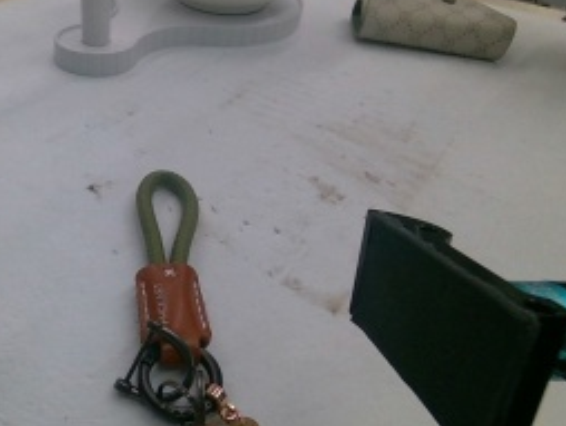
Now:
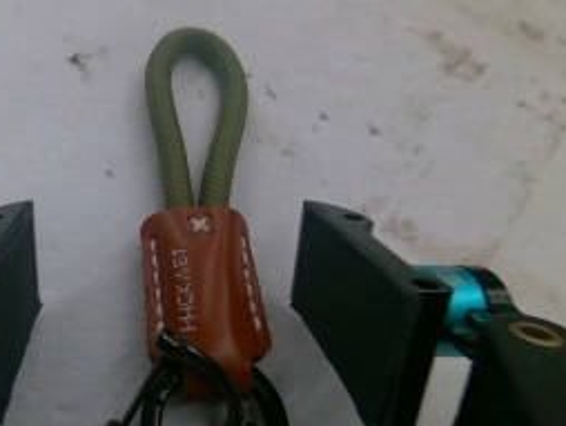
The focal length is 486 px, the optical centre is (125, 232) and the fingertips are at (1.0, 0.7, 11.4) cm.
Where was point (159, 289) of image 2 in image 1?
[147, 307]
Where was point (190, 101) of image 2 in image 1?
[164, 212]
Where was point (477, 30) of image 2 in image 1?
[340, 176]
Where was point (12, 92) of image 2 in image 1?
[52, 205]
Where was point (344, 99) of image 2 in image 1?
[258, 213]
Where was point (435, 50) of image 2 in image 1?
[314, 186]
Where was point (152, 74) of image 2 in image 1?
[140, 194]
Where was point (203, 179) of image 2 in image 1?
[172, 251]
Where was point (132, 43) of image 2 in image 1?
[127, 179]
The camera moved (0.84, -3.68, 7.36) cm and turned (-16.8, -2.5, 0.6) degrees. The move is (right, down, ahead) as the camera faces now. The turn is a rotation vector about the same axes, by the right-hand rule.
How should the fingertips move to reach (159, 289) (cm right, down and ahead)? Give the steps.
In image 1: (147, 307)
Lens distortion: small
Without the rotation = (147, 307) rotated by (16.8, 2.5, -0.6) degrees = (168, 163)
Shift in y = 163 - 289 = -126 px
Pixels from centre = 163 - 232 = -69 px
Depth = (focal length * move down - pixels from centre * move ahead) / shift = (486 * (-3.68) - (-69) * 7.36) / (-126) = (-1788.48 - (-507.84)) / (-126) = -1280.64 / (-126) = 10.2 cm
Right of the camera = (x - centre x) * depth / focal length = (159 - 125) * 10.2 / 486 = 0.7 cm
Down from the camera = (y - centre y) * depth / focal length = (289 - 232) * 10.2 / 486 = 1.2 cm
From the fingertips = (right, down, depth) - fingertips = (0.7, 1.2, 10.2) - (1.0, 0.7, 11.4) = (-0.3, 0.5, -1.2) cm
Between the fingers? yes
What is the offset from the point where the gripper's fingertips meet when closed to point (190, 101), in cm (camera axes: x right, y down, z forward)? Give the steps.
In image 1: (164, 212)
Lens distortion: small
Without the rotation = (164, 212) rotated by (16.8, 2.5, -0.6) degrees = (187, 62)
Shift in y = 62 - 101 = -39 px
Pixels from centre = 62 - 232 = -170 px
Depth = (focal length * move down - pixels from centre * move ahead) / shift = (486 * (-3.68) - (-170) * 7.36) / (-39) = (-1788.48 - (-1251.2)) / (-39) = -537.28 / (-39) = 13.8 cm
Right of the camera = (x - centre x) * depth / focal length = (190 - 125) * 13.8 / 486 = 1.8 cm
Down from the camera = (y - centre y) * depth / focal length = (101 - 232) * 13.8 / 486 = -3.7 cm
From the fingertips = (right, down, depth) - fingertips = (1.8, -3.7, 13.8) - (1.0, 0.7, 11.4) = (0.8, -4.4, 2.4) cm
Between the fingers? no
